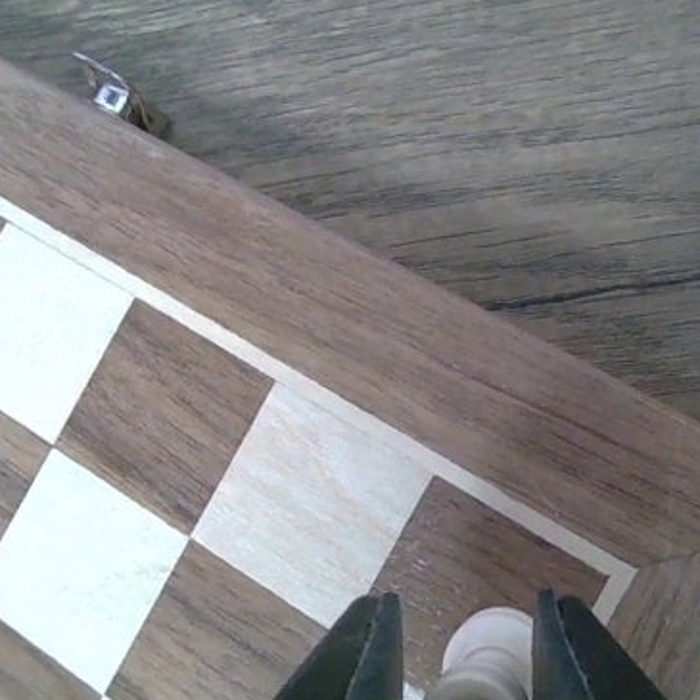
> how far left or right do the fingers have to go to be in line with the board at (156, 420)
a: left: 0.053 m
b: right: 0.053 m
a
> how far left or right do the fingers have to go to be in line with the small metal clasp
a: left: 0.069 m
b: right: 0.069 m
a
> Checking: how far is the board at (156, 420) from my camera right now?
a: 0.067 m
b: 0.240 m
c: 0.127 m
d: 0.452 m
c
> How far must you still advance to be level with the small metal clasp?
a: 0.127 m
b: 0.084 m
b
